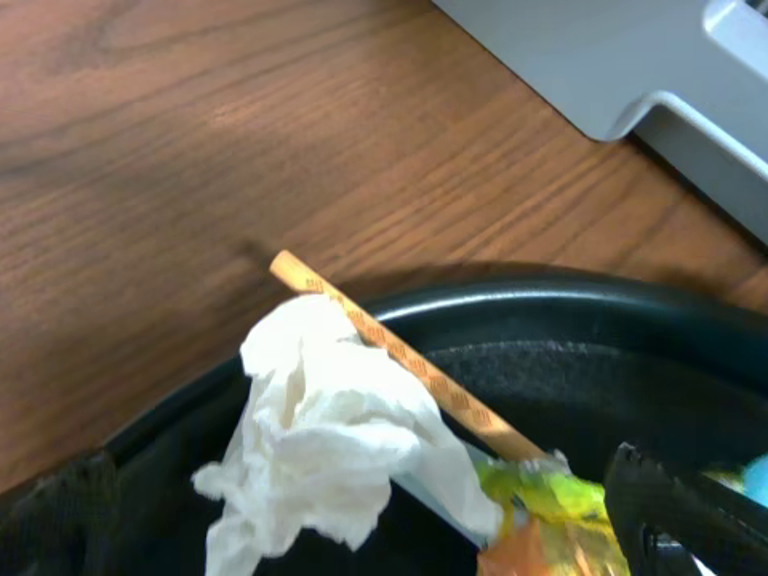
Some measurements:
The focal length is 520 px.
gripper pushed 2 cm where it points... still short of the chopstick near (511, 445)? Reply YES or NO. YES
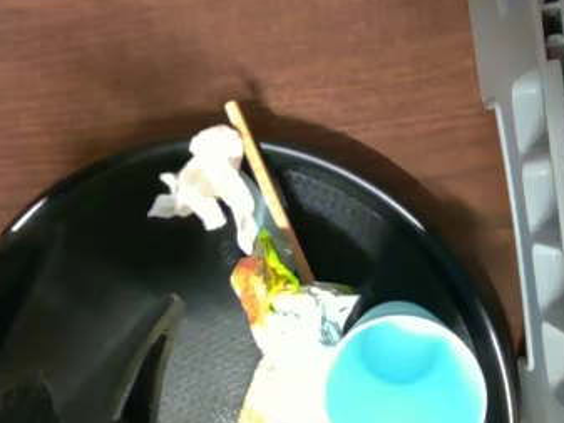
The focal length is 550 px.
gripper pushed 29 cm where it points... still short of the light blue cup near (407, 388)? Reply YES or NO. NO
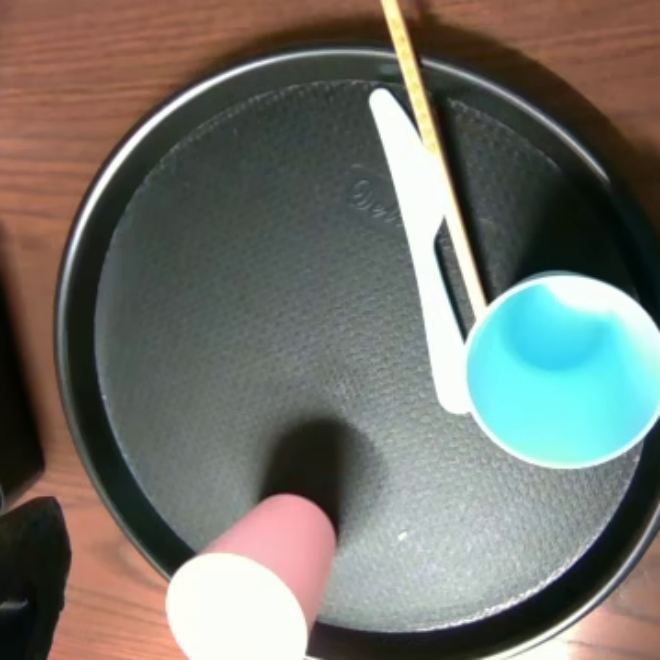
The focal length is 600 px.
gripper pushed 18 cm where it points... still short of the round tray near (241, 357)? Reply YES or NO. YES
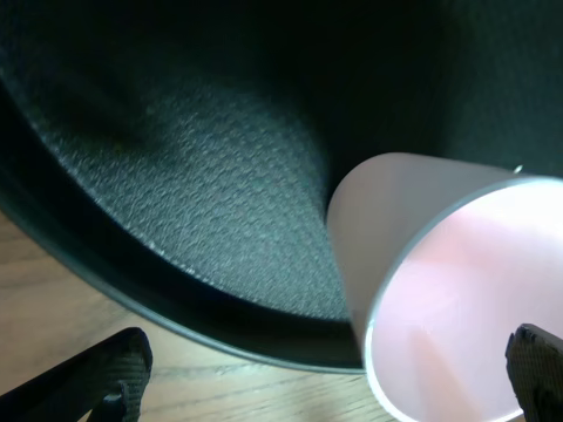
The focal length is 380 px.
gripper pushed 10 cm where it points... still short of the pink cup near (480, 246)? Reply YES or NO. NO
